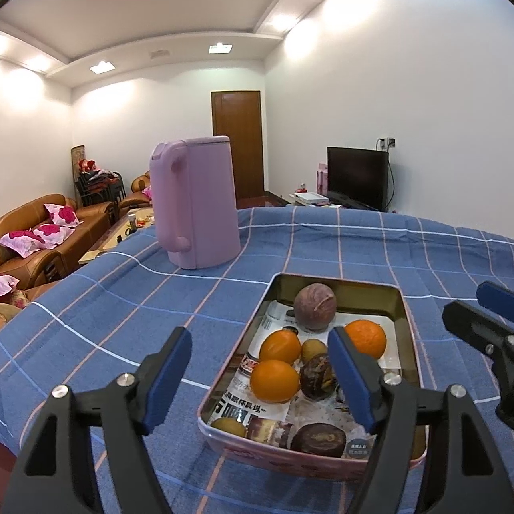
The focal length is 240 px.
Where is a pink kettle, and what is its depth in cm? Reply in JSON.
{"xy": [190, 174], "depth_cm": 33.3}
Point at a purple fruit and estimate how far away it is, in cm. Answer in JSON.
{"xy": [315, 303], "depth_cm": 23.4}
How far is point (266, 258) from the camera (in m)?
0.417
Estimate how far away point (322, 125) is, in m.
2.217
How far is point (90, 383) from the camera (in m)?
0.179
